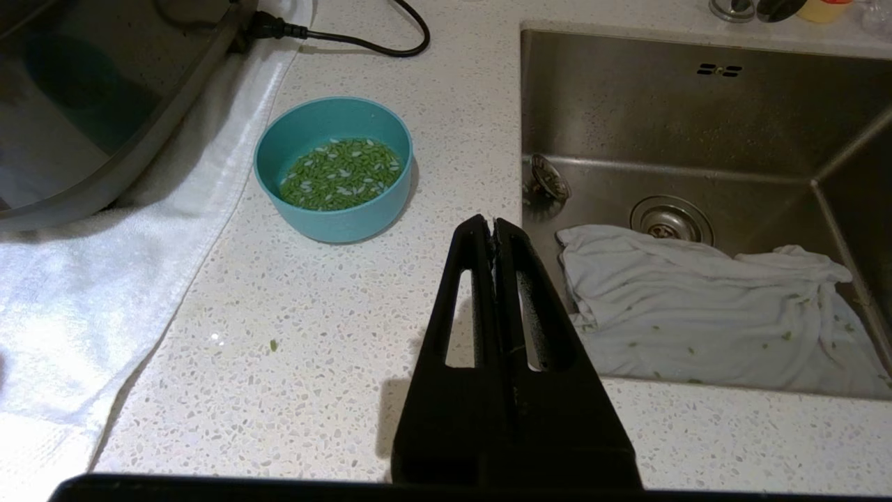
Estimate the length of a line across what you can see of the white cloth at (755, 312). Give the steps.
Actual size ≈ 36.4 cm
Edges: (573, 297), (860, 322)
Size in the image = √((860 − 573)² + (322 − 297)²) = 288 px
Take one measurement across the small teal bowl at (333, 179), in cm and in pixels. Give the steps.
Actual size ≈ 11.4 cm
Edges: (333, 97), (333, 242)
Size in the image = 242 − 97 = 145 px
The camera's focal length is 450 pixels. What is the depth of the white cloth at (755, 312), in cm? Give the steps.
Depth = focal length × actual size ÷ size in the image = 450 × 36.4 ÷ 288 = 56.9 cm
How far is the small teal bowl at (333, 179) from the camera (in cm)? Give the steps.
Depth = focal length × actual size ÷ size in the image = 450 × 11.4 ÷ 145 = 35.4 cm
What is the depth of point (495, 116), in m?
0.417
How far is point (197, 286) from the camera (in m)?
0.327
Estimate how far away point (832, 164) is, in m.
0.619
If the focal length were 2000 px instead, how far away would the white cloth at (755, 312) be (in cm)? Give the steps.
Depth = focal length × actual size ÷ size in the image = 2000 × 36.4 ÷ 288 = 252.8 cm
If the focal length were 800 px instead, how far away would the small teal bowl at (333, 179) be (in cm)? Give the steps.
Depth = focal length × actual size ÷ size in the image = 800 × 11.4 ÷ 145 = 62.9 cm
